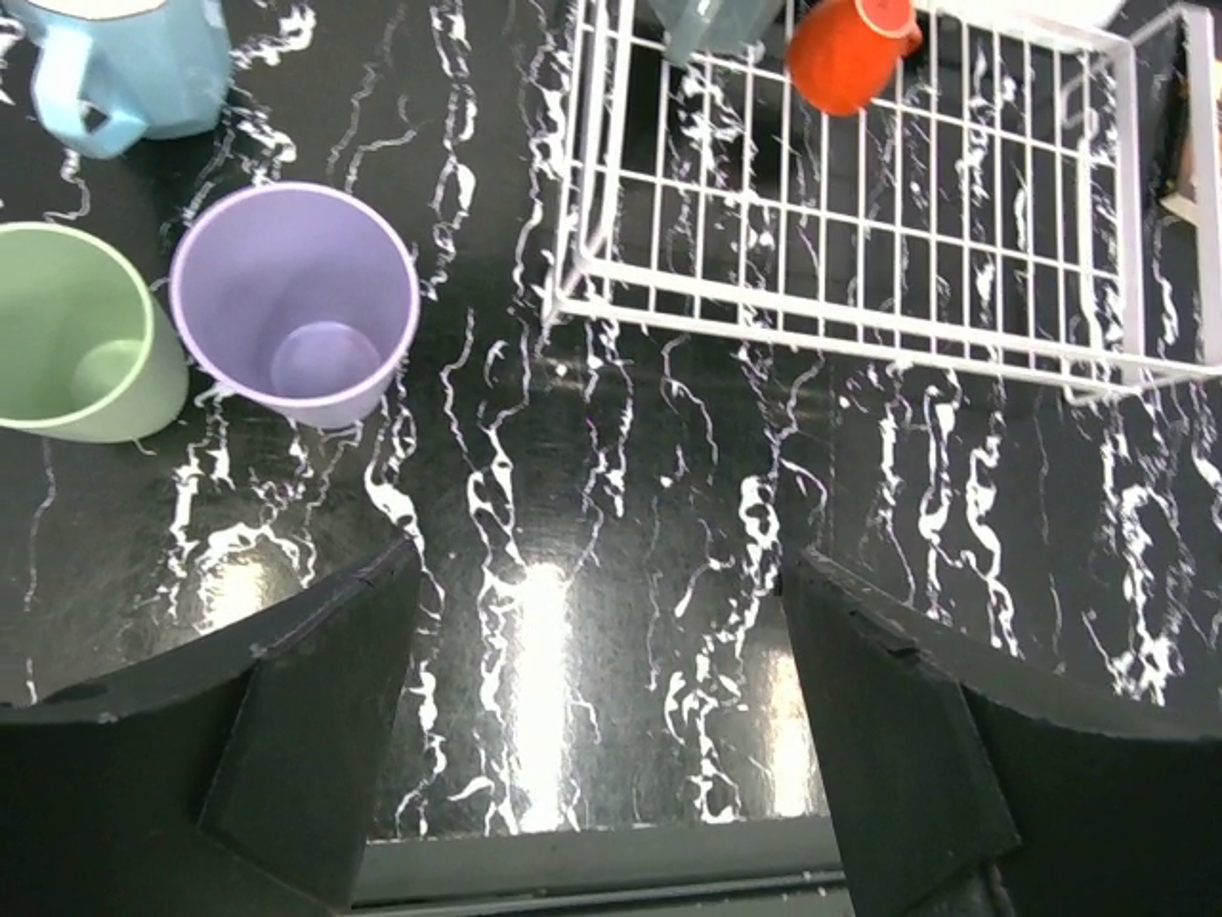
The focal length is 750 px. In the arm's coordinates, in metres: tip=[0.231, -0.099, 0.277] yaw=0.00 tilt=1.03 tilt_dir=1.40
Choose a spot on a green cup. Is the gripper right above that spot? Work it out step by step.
Green cup: pixel (90, 352)
Where the gripper would land: (473, 568)
Error right in the picture ≈ -0.194 m
Error up in the picture ≈ 0.104 m
Picture right, in the arm's axes = (cos(yaw), sin(yaw)) = (cos(0.00), sin(0.00)) = (1.000, 0.000)
Picture up, in the arm's axes = (-sin(yaw), cos(yaw)) = (0.000, 1.000)
Move = error right * picture right + error up * picture up = -0.194 * (1.000, 0.000) + 0.104 * (0.000, 1.000) = (-0.194, 0.104) m
Goal = tip + move = (0.231, -0.099) + (-0.194, 0.104) = (0.037, 0.005) m
Distance to move = sqrt((-0.194)^2 + 0.104^2) = 0.220 m
Lined up (within 0.02 m)? 0.220 >= 0.02, so no
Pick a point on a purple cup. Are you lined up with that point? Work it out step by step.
Purple cup: pixel (294, 291)
Where the gripper would land: (473, 568)
Error right in the picture ≈ -0.096 m
Error up in the picture ≈ 0.131 m
Picture right, in the arm's axes = (cos(yaw), sin(yaw)) = (cos(0.00), sin(0.00)) = (1.000, 0.000)
Picture up, in the arm's axes = (-sin(yaw), cos(yaw)) = (0.000, 1.000)
Move = error right * picture right + error up * picture up = -0.096 * (1.000, 0.000) + 0.131 * (0.000, 1.000) = (-0.096, 0.131) m
Goal = tip + move = (0.231, -0.099) + (-0.096, 0.131) = (0.135, 0.032) m
Distance to move = sqrt((-0.096)^2 + 0.131^2) = 0.162 m
Lined up (within 0.02 m)? 0.162 >= 0.02, so no
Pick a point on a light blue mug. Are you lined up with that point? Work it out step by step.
Light blue mug: pixel (142, 62)
Where the gripper would land: (473, 568)
Error right in the picture ≈ -0.157 m
Error up in the picture ≈ 0.212 m
Picture right, in the arm's axes = (cos(yaw), sin(yaw)) = (cos(0.00), sin(0.00)) = (1.000, 0.000)
Picture up, in the arm's axes = (-sin(yaw), cos(yaw)) = (0.000, 1.000)
Move = error right * picture right + error up * picture up = -0.157 * (1.000, 0.000) + 0.212 * (0.000, 1.000) = (-0.157, 0.212) m
Goal = tip + move = (0.231, -0.099) + (-0.157, 0.212) = (0.074, 0.113) m
Distance to move = sqrt((-0.157)^2 + 0.212^2) = 0.264 m
Lined up (within 0.02 m)? 0.264 >= 0.02, so no
